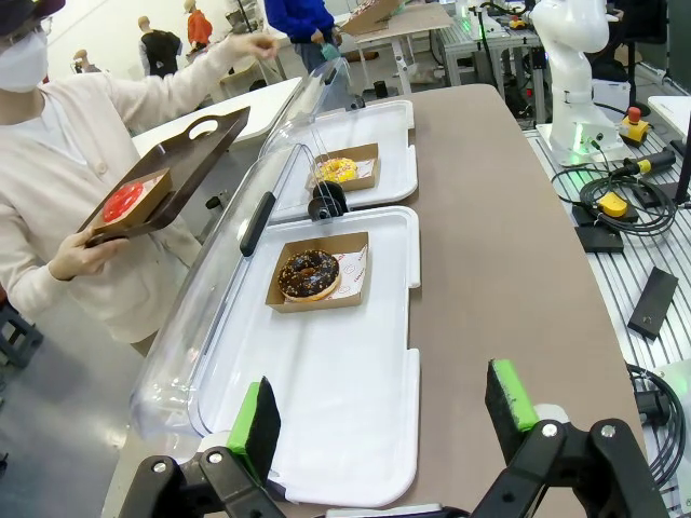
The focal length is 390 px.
Which one's nearer, the spot at pixel [322, 338] or the white display tray at [347, 398]?
=> the white display tray at [347, 398]
How far from the camera would you say the spot at pixel [17, 359] is? No need to be exact.
=> 1971 mm
Please estimate how far the white display tray at [347, 398] lies from the spot at pixel [19, 134]. No need to be exact.
=> 699 mm
Who's farther from the camera here, the spot at pixel [416, 278] or the spot at pixel [135, 40]?
=> the spot at pixel [135, 40]
